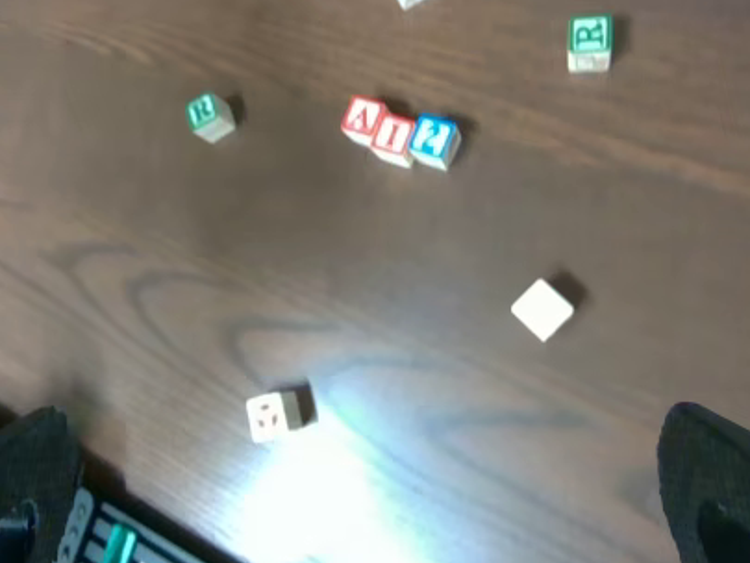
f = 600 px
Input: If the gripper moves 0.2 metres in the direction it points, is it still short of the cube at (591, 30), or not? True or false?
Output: True
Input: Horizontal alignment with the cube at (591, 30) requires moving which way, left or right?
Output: right
